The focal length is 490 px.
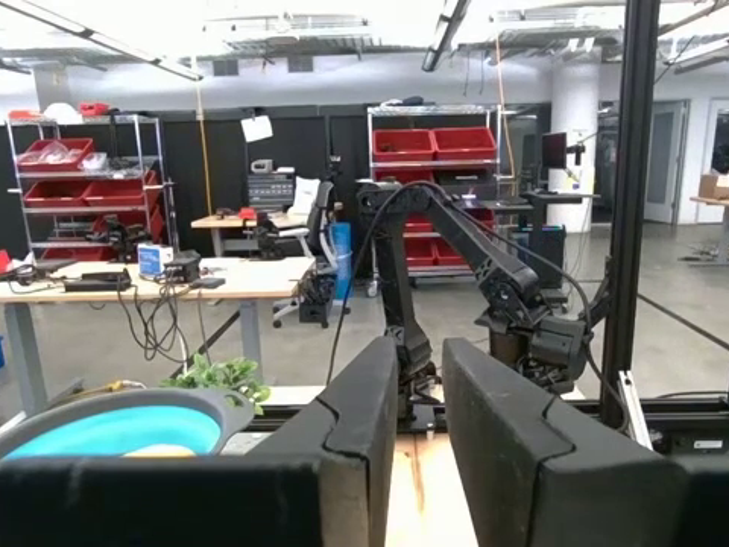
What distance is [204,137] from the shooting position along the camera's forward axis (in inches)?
195.24

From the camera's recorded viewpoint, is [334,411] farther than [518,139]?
No

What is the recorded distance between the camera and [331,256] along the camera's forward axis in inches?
158.19

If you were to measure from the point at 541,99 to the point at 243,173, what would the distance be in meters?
3.166

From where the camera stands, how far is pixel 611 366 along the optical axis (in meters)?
0.786

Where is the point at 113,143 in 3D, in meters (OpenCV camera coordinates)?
(-2.452, -1.266, 4.844)

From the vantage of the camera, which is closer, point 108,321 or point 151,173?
point 108,321

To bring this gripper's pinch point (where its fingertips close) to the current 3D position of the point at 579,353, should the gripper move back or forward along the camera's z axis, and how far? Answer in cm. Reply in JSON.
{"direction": "forward", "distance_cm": 53.0}

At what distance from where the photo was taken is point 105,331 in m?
3.820

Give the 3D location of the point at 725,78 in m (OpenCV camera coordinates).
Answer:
(3.789, -2.049, 5.038)

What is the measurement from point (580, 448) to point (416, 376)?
80.9cm

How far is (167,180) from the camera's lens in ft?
16.225

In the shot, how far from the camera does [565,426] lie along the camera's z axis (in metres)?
0.065

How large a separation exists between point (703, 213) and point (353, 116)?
3.947 meters

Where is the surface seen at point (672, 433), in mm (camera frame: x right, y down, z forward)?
(509, 266, 792)

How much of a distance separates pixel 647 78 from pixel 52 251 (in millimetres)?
4717

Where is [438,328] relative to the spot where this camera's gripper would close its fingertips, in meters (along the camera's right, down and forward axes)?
(0.566, 0.415, 3.733)

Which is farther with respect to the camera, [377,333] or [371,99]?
[371,99]

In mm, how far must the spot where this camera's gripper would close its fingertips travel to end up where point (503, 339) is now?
606

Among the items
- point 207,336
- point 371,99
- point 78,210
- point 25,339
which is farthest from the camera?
point 371,99

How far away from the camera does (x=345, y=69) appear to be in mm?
5154

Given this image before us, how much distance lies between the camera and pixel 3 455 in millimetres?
410

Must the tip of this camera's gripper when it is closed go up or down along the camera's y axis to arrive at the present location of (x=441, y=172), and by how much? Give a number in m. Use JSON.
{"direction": "up", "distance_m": 0.968}

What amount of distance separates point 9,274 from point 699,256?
5.995 metres

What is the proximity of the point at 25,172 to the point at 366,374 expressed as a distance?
18.683ft

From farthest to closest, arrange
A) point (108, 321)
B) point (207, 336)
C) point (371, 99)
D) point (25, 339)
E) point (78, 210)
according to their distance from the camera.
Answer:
point (371, 99) > point (78, 210) > point (108, 321) > point (207, 336) > point (25, 339)

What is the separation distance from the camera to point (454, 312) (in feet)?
13.770
